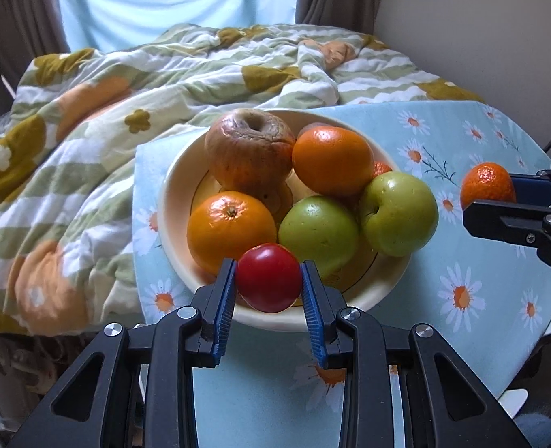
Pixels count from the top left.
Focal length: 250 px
When you look at this photo, can you tell me which of the two, the wrinkled brown apple located at <248, 149> or the rumpled striped flower quilt located at <81, 149>, is positioned farther away from the camera that took it?
The rumpled striped flower quilt.

The cream bowl located at <174, 214> or the small red fruit located at <268, 277>: which one is farther away from the camera?
The cream bowl.

At what distance from the camera does the point at <161, 107> appear?
20.2 inches.

Judging by depth only, is the point at <274, 15> nearer to the viewer than the point at <232, 83>?
No.

Does the point at <302, 116> lie beyond 5.3 inches of the camera?
Yes.

Which is closer to where the photo was taken from, the point at <323, 233> or the point at <303, 27>?
The point at <323, 233>.

